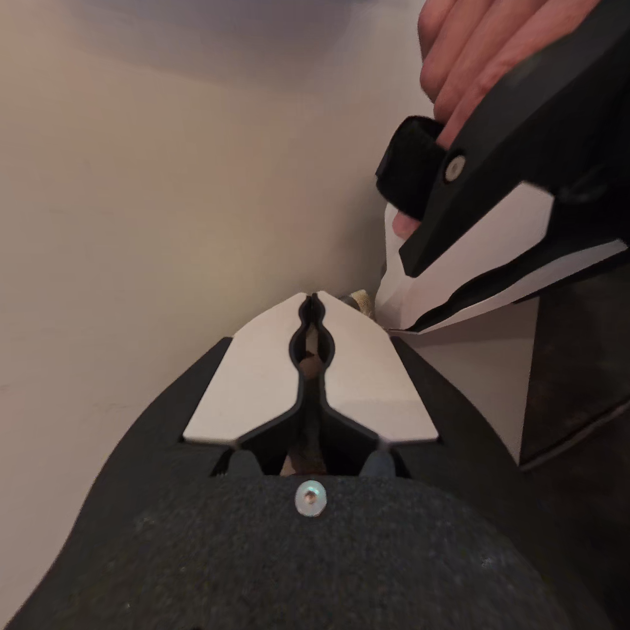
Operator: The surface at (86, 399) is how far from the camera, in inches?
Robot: 5.5 inches.
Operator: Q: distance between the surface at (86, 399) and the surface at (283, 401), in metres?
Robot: 0.132 metres.
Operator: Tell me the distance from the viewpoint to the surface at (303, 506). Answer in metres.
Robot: 0.050 metres.
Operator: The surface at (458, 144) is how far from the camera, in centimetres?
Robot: 6.6 centimetres.
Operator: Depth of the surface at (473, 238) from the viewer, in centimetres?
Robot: 7.9 centimetres.
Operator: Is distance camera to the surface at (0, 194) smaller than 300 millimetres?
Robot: Yes.
